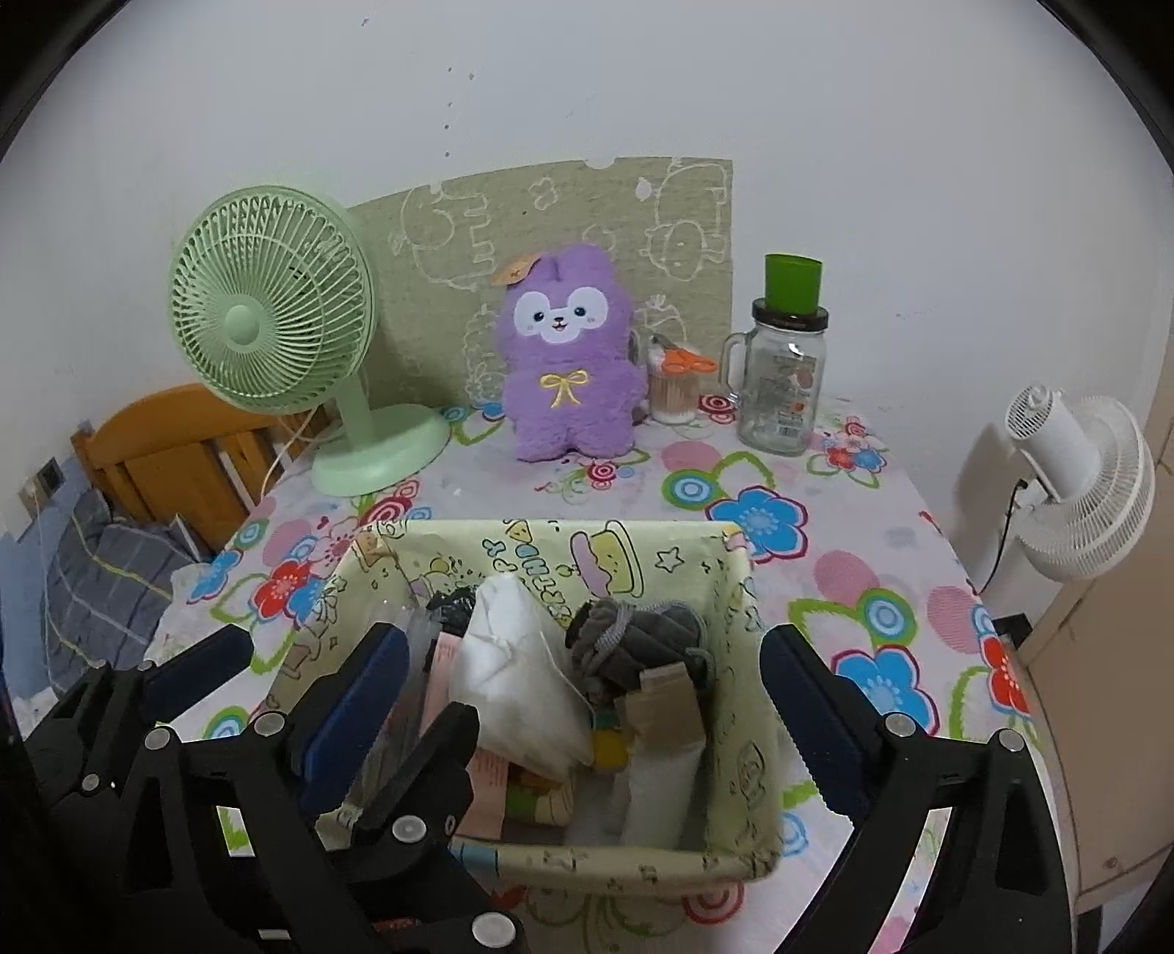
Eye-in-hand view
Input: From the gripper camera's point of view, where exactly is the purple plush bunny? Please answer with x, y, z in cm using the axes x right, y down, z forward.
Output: -1.0, -10.8, 39.8
